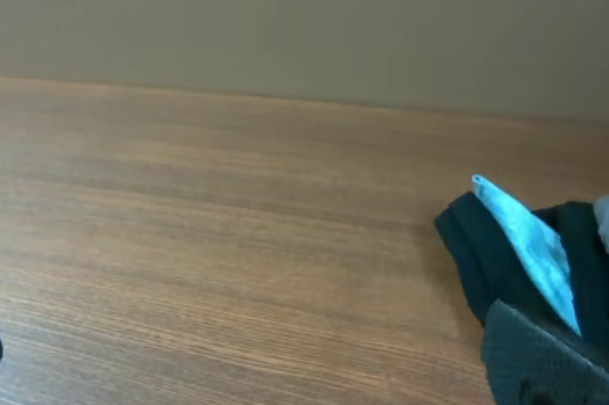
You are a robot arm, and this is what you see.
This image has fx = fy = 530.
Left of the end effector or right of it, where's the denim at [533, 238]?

right

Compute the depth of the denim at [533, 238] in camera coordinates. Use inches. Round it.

about 14 inches

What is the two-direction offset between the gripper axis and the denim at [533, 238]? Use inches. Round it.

right 8 inches / down 6 inches

